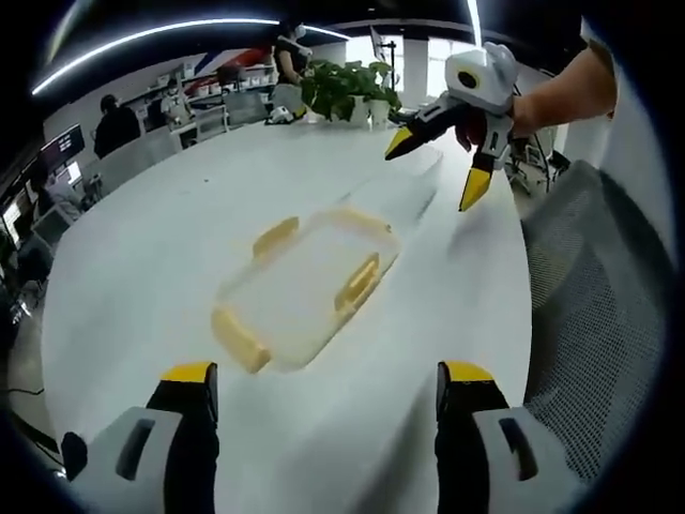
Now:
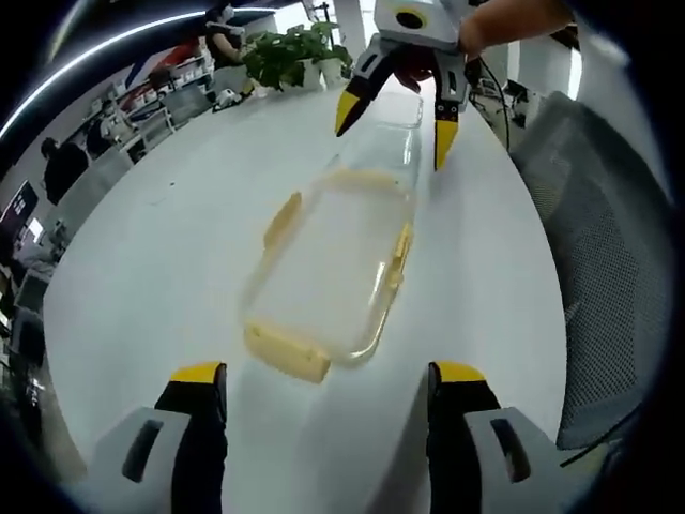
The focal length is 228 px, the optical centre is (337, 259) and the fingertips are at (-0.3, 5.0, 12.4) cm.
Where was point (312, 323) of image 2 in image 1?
[267, 323]
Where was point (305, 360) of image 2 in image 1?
[247, 347]
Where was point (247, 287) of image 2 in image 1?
[226, 283]
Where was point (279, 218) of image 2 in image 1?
[271, 234]
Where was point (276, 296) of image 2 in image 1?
[247, 295]
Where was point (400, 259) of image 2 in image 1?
[358, 291]
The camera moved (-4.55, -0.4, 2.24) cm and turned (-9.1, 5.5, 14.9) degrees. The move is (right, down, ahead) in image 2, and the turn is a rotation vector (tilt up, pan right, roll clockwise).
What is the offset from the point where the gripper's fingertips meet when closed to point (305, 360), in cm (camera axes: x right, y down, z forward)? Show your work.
In image 1: (247, 347)
Lens distortion: too large to triangulate
Estimated depth ≈ 13.7 cm
Right of the camera ≈ -2.1 cm
Down from the camera ≈ 6.6 cm
Offset = (right, down, depth) − fingertips = (-2.1, 6.6, 13.7) − (-0.3, 5.0, 12.4) = (-1.8, 1.6, 1.3) cm
If I closed now, would that point be between the fingertips? maybe
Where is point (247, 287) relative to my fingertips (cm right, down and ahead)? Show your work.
In image 1: (226, 283)
Lens distortion: too large to triangulate
Estimated depth ≈ 18.1 cm
Right of the camera ≈ -7.6 cm
Down from the camera ≈ 2.4 cm
Offset = (right, down, depth) − fingertips = (-7.6, 2.4, 18.1) − (-0.3, 5.0, 12.4) = (-7.3, -2.6, 5.7) cm
If I closed now, would that point be between the fingertips? no
